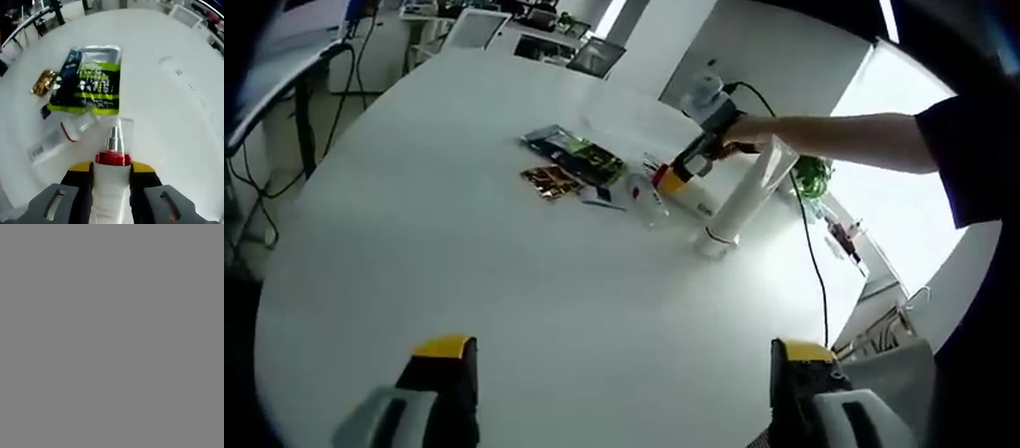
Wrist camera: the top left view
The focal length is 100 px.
**Question:** Estimate the distance between the camera and the white bottle at x=108, y=186. Tell me briefly.
**Answer:** About 78 mm.

**Question:** Is the small gold packet at x=44, y=82 out past 300 mm from the camera? Write 1 for yes and 0 for no.
**Answer:** 0

**Question:** Which is the closer of the two, point x=151, y=156 or point x=96, y=75? Answer in a sentence.
**Answer:** The nearer one is point x=151, y=156.

**Question:** camera to point x=90, y=74 distance pls
Tell me briefly.
**Answer:** 158 mm from the camera.

**Question:** Tell me how far into the scene point x=157, y=74 sits, measured from the camera. Answer in a sentence.
**Answer:** It's roughly 161 mm from the lens.

**Question:** Measure the straight-line distance from the white bottle at x=108, y=186 to point x=127, y=108. Tell me briefly.
**Answer:** Around 106 mm.

**Question:** What's the range from the camera to point x=46, y=100? Answer in a sentence.
**Answer:** The depth is 149 mm.

